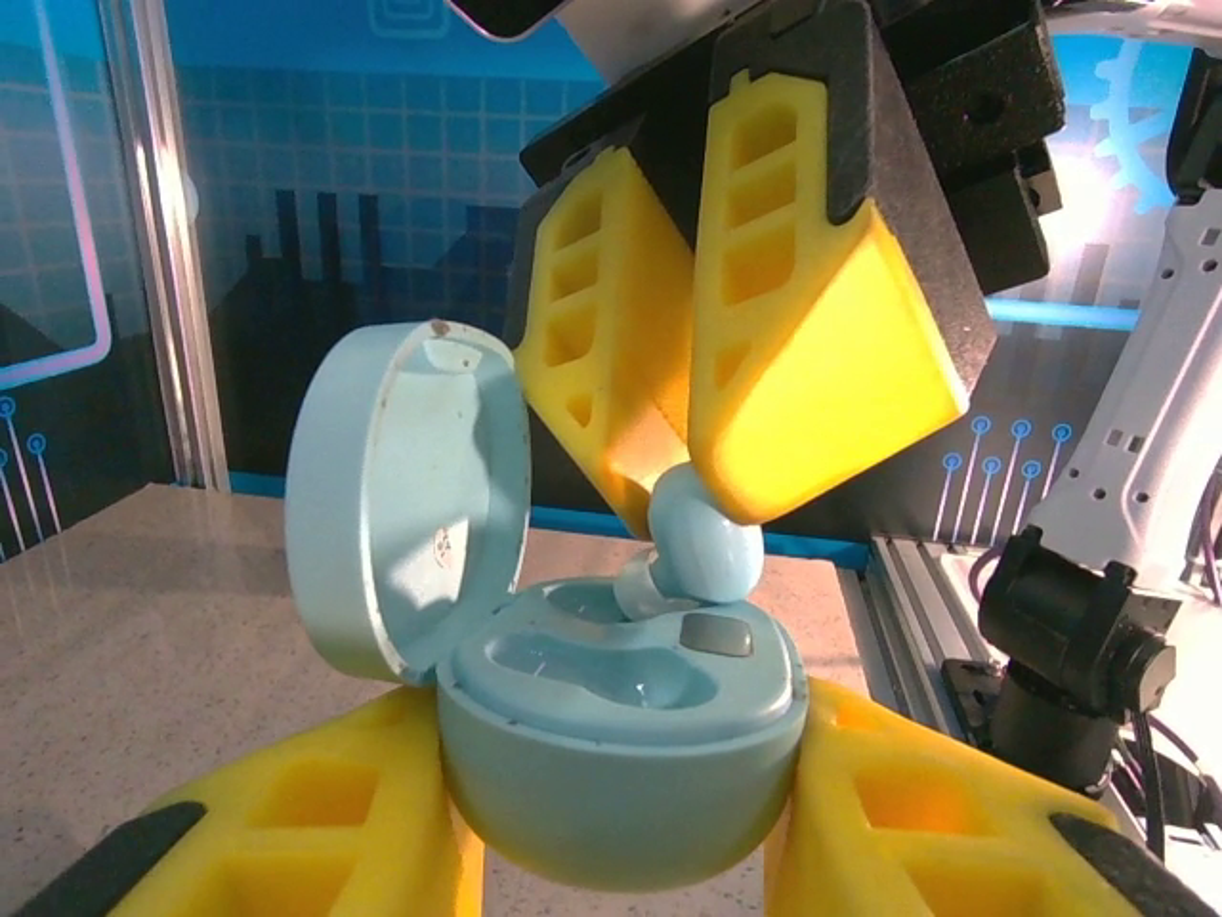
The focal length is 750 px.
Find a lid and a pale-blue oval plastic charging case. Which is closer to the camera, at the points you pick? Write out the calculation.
Lid: at (409, 457), depth ≈ 9.1 cm
Pale-blue oval plastic charging case: at (621, 753), depth ≈ 6.3 cm
Depths: 6.3 < 9.1
Answer: pale-blue oval plastic charging case
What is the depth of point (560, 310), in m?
0.119
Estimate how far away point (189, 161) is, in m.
0.721
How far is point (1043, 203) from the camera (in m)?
0.140
